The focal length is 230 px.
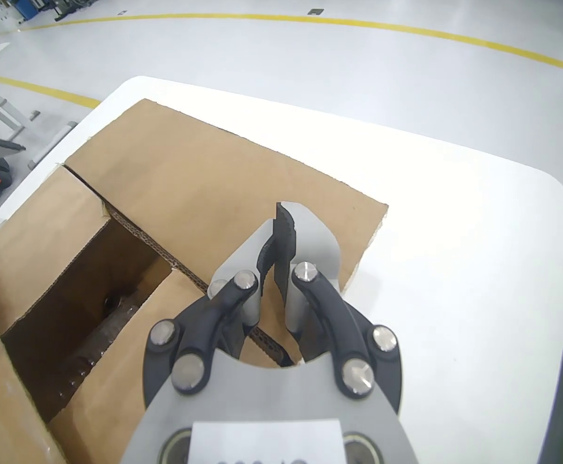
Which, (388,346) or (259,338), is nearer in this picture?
(388,346)

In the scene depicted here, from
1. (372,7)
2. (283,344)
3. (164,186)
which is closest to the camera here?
(283,344)

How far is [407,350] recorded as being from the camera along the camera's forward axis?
24.9 centimetres

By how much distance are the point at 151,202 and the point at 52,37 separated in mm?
4812

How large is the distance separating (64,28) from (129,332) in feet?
16.17

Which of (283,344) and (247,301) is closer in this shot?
(247,301)

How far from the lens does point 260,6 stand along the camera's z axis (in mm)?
1888

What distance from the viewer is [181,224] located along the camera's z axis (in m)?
0.17

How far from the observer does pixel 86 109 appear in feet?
5.34

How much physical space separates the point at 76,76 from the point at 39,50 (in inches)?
66.64

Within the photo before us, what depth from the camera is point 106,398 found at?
0.14 metres

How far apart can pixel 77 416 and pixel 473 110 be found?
165.1 centimetres

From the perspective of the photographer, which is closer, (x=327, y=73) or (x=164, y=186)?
(x=164, y=186)

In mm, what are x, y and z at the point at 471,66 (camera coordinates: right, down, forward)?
(1149, -991, 1218)

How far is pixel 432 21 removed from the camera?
145.9 centimetres

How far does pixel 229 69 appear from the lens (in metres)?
1.52

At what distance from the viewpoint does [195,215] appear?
0.17 m

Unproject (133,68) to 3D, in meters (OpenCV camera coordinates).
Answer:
(-1.297, -1.419, 1.772)

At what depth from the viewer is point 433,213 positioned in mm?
303

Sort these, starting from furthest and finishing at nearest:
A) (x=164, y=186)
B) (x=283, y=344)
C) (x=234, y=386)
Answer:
(x=164, y=186) > (x=283, y=344) > (x=234, y=386)

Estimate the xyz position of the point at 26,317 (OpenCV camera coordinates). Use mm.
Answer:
(-209, 71, 166)

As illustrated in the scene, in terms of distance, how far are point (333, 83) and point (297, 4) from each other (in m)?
1.24

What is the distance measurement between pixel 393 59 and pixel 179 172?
173.8cm
